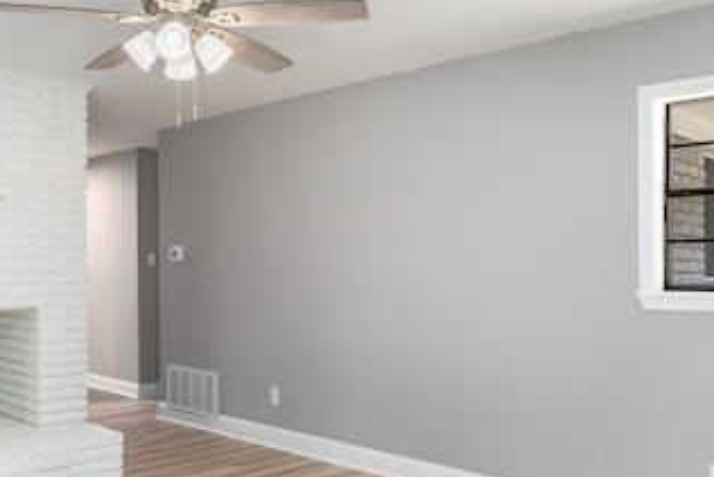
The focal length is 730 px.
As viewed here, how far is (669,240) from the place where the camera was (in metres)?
3.72

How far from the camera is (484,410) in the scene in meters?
4.17

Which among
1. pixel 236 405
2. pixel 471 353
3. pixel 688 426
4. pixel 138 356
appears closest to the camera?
pixel 688 426

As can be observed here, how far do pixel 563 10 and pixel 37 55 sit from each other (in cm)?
283

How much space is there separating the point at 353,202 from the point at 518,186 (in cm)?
120

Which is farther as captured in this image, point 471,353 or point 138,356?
point 138,356

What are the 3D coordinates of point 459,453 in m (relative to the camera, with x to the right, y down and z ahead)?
(0.59, 1.26, 4.27)

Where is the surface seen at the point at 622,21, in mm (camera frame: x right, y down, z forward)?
(1277, -1046, 3734)

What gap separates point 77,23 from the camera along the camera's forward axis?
3.57 meters

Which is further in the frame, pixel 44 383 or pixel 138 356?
pixel 138 356

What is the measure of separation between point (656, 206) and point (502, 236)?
81 centimetres

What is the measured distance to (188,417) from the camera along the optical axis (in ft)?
19.4

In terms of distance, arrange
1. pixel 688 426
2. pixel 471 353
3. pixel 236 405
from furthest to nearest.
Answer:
pixel 236 405 → pixel 471 353 → pixel 688 426

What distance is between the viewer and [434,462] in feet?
14.4

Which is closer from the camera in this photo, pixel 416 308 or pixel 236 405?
pixel 416 308

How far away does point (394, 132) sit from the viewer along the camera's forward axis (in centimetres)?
465

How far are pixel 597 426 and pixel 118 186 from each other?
5.22 metres

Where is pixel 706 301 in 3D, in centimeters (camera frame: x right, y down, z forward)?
(159, 30, 347)

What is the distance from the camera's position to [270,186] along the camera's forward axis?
212 inches

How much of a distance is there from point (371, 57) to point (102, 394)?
15.1 feet

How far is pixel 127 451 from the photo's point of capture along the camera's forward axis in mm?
5041

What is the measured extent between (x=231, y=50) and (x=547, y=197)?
1911 millimetres

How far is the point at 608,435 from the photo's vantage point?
3719 millimetres
